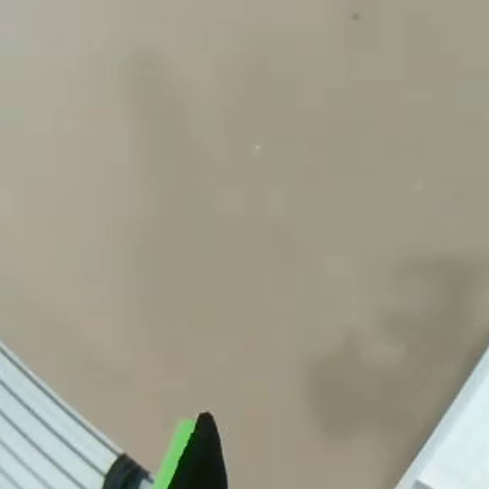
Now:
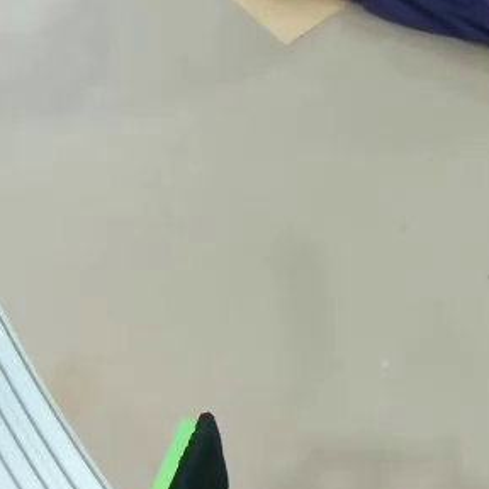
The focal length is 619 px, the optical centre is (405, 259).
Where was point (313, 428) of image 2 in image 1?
[200, 241]
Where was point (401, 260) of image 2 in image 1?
[253, 30]
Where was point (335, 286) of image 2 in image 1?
[188, 80]
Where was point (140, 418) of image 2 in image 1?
[37, 289]
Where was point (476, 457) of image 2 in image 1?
[386, 225]
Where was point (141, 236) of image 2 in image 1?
out of view
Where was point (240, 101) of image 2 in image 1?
out of view
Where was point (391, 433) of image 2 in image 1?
[283, 222]
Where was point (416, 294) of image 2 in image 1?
[277, 60]
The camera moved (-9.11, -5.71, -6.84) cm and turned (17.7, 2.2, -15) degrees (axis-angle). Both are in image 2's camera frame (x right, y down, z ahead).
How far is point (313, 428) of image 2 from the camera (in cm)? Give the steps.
Same point in image 1: (200, 241)
Lens distortion: too large to triangulate
Estimated depth: about 45.4 cm
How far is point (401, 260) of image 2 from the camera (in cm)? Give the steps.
Same point in image 1: (253, 30)
Lens distortion: too large to triangulate
Estimated depth: about 50.3 cm
